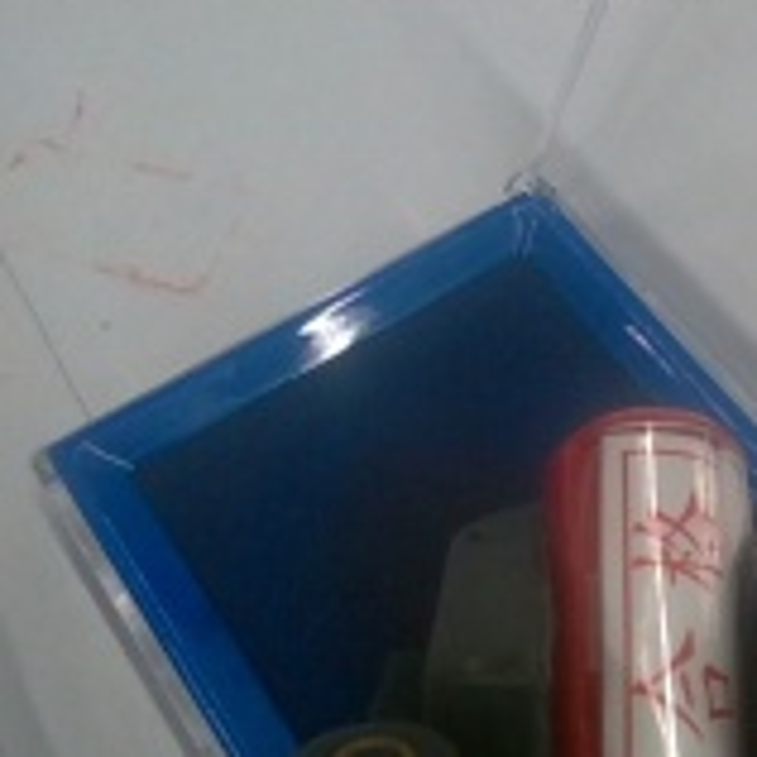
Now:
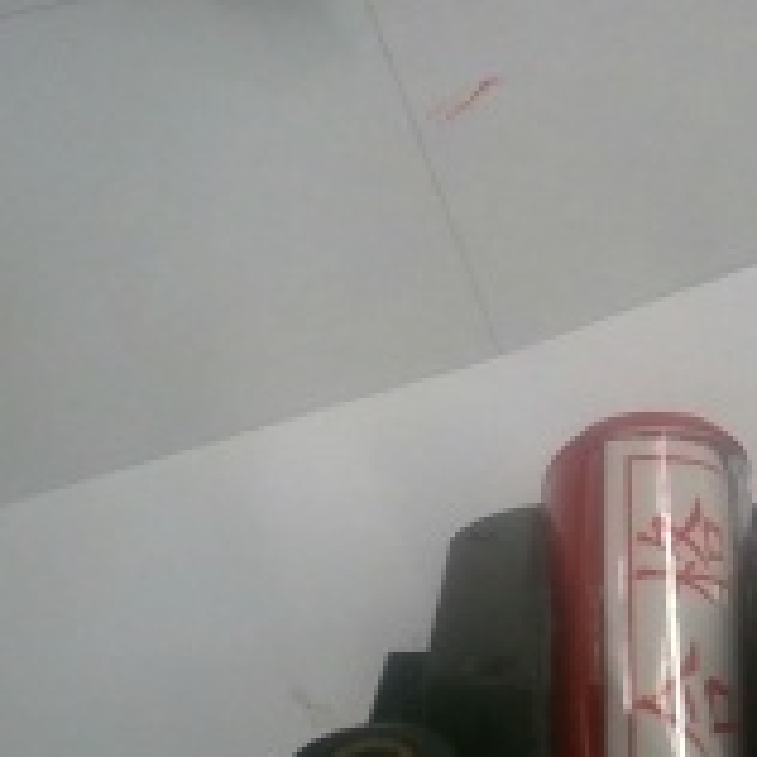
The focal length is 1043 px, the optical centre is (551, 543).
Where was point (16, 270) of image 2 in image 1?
out of view
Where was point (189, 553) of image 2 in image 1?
out of view
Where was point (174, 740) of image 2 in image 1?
out of view
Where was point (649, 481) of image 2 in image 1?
moved
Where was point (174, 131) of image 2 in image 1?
out of view
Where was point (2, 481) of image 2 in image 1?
out of view
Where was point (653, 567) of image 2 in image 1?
moved
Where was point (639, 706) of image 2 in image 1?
moved
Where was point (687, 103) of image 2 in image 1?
out of view
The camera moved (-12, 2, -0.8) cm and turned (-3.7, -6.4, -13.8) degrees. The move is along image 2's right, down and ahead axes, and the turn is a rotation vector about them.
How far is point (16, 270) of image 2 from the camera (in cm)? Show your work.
Same point in image 1: out of view, so can't triangulate
Depth ≈ 15.7 cm
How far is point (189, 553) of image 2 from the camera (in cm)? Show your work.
Same point in image 1: out of view, so can't triangulate
Depth ≈ 13.6 cm
